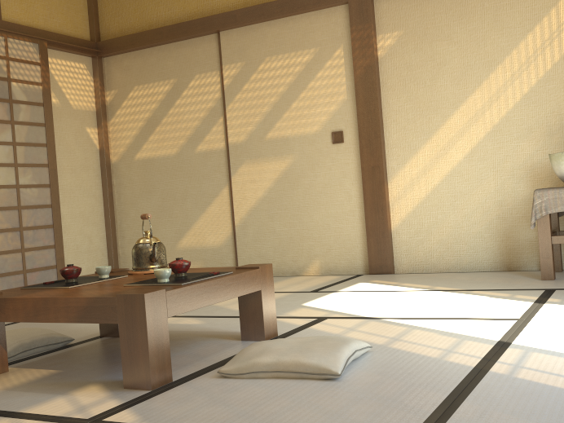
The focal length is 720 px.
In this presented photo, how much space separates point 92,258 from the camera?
6927mm

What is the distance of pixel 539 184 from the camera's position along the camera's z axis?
17.6ft

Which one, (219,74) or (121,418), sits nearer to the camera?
(121,418)

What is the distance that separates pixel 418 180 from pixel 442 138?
14.8 inches

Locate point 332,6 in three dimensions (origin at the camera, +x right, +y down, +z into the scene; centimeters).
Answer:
(42, -170, 599)

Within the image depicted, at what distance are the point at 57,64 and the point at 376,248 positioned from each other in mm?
3401

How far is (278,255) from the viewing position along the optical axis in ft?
20.9

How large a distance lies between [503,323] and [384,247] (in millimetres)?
2478

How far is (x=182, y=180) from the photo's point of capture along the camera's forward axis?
6.80m

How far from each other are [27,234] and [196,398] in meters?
4.11

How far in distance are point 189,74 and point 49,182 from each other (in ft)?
5.33

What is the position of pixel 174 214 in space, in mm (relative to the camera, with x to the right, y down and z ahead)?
(-1032, 31, 6864)

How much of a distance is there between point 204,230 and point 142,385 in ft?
13.6

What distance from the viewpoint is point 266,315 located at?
339 cm

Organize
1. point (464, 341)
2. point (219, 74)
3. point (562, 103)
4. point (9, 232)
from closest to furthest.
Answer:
1. point (464, 341)
2. point (562, 103)
3. point (9, 232)
4. point (219, 74)

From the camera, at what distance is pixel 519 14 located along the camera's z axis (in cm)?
536

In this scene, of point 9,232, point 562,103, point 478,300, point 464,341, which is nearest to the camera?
point 464,341

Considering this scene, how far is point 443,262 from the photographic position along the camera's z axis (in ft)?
18.7

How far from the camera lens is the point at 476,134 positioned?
218 inches

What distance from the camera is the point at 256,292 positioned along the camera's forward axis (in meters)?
3.37

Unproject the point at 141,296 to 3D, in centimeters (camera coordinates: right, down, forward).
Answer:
(-51, 31, 258)

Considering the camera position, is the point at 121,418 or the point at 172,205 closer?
the point at 121,418
